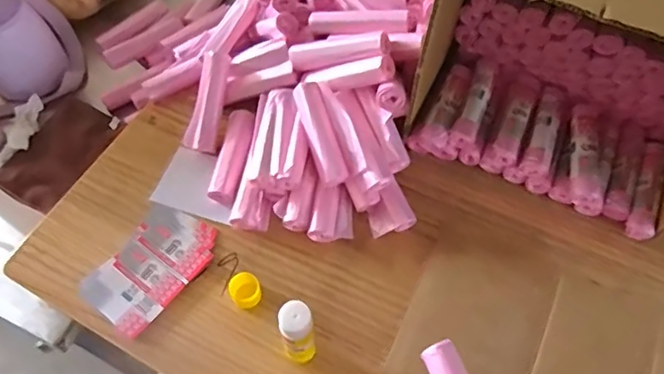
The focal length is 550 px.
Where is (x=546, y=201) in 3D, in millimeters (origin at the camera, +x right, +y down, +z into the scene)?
(249, 16, 640)

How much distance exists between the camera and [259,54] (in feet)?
2.21

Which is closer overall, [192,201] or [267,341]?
[267,341]

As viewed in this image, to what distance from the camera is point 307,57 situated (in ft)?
2.08

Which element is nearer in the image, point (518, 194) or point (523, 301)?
point (523, 301)

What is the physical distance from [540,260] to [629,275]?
8.9 centimetres

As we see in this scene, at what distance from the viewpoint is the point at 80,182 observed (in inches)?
25.75

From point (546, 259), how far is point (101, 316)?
0.48m

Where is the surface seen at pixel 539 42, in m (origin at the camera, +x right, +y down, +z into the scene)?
(0.237, -0.165, 0.631)

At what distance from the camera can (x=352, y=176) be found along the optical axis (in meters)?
0.61

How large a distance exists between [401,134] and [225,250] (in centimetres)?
23.7

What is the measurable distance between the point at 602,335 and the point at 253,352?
1.147ft

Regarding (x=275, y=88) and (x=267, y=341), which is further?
(x=275, y=88)

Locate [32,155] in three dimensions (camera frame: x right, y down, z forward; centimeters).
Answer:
(-38.8, -4.0, 71.5)

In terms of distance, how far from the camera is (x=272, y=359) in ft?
1.79

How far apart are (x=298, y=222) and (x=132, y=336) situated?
206mm

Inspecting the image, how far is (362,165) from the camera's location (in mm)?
601

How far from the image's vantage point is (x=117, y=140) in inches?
26.91

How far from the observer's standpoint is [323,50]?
626 mm

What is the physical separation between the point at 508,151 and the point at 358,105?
0.17 m

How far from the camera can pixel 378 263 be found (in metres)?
0.60
